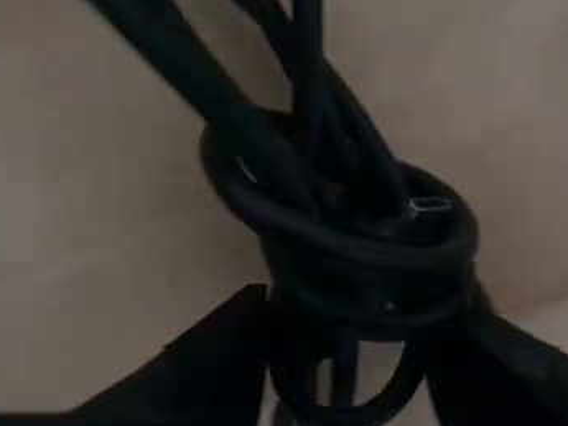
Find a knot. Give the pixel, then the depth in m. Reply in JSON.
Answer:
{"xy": [404, 226], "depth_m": 0.089}

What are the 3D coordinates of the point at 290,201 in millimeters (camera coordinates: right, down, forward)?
(1, -2, 81)

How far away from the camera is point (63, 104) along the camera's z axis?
104 mm

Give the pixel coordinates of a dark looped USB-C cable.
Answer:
(328,166)

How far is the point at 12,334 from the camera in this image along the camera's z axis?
0.393 feet

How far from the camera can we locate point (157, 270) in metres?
0.117

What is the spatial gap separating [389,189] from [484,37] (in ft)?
0.137

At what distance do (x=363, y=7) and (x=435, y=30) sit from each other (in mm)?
15

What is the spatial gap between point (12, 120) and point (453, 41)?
0.088 metres

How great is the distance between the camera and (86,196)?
4.35 inches

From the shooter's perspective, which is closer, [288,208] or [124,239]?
[288,208]

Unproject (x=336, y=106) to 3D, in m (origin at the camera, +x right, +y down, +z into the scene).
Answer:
(0.009, -0.018, 0.089)

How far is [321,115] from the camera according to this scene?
0.087 metres

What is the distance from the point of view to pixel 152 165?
0.358ft

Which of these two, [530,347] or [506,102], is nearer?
[530,347]

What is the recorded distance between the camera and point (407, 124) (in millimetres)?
110

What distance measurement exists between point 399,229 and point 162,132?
0.167ft

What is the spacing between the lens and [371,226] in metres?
0.087
